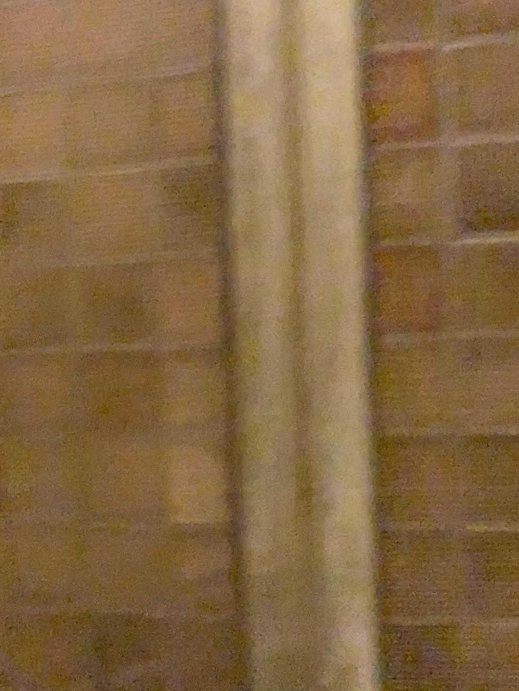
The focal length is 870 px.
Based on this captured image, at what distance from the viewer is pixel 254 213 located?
2.34 metres

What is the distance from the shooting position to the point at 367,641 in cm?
234

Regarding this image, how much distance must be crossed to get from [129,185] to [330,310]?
67 centimetres

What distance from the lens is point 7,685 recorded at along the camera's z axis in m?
2.55

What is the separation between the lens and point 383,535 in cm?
235

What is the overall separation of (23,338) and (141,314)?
0.37 metres

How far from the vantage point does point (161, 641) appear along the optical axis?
2.44 m

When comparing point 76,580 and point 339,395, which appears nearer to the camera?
point 339,395

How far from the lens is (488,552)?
2321 mm

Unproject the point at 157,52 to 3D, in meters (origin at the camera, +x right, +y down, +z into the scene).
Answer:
(-0.28, -0.81, 2.41)

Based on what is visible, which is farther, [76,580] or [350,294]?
[76,580]

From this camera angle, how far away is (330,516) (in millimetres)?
2325

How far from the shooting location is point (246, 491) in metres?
2.36

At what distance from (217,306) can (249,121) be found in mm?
505

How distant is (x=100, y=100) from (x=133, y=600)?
1.42 metres

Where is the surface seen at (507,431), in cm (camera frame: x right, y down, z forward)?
(65, 23, 231)

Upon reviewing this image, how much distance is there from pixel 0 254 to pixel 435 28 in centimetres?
136

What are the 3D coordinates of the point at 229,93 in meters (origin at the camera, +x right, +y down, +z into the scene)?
(-0.08, -0.68, 2.35)

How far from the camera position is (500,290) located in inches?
90.9

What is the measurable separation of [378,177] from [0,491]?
4.64 ft
